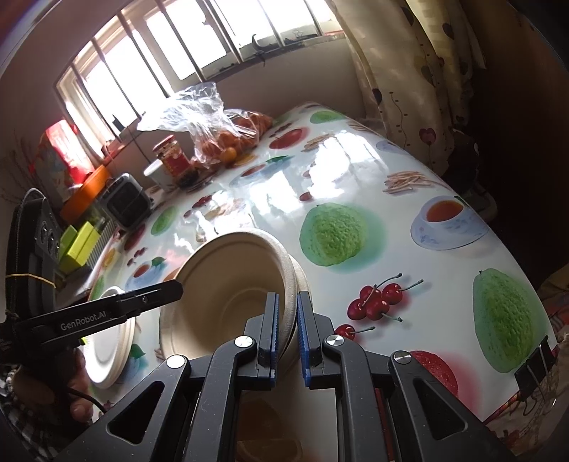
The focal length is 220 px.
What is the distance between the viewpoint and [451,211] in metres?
0.17

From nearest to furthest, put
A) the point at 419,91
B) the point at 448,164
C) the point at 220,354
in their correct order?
1. the point at 220,354
2. the point at 419,91
3. the point at 448,164

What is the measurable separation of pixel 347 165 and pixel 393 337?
239 millimetres

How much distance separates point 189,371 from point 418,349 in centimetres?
14.9

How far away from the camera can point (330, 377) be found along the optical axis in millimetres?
65

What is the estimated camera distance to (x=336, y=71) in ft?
1.78

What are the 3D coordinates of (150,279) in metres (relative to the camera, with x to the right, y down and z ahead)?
(-0.222, 0.064, 0.313)

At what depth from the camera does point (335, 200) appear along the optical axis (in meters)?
0.26

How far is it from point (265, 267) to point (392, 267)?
0.11 meters

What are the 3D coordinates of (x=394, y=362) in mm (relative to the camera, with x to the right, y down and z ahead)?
(39, 43, 62)

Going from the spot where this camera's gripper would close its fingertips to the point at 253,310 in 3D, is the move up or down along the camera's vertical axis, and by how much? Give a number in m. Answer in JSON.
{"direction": "down", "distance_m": 0.023}

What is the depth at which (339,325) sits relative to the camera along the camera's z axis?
165 millimetres

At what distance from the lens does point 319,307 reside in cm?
18.3

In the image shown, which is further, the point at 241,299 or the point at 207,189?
the point at 207,189

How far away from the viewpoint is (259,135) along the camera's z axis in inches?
20.25

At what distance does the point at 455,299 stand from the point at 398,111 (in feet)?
1.48

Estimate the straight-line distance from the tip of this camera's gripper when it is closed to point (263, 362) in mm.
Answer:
59

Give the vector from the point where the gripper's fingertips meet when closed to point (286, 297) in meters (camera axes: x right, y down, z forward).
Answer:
(0.000, -0.006, -0.010)

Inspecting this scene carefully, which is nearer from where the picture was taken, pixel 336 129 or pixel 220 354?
pixel 220 354

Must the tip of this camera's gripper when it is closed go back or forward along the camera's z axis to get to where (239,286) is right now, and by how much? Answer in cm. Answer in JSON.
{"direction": "forward", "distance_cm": 6.4}

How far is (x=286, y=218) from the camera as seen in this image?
277 mm

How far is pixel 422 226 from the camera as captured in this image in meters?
0.18

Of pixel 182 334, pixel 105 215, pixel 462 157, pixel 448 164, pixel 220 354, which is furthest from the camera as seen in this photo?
pixel 105 215

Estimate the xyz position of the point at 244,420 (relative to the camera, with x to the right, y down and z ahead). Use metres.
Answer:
(-0.033, 0.149, 0.135)

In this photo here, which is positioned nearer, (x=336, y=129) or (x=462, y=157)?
(x=336, y=129)

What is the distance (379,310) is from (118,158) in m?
0.98

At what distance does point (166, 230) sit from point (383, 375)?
0.44 meters
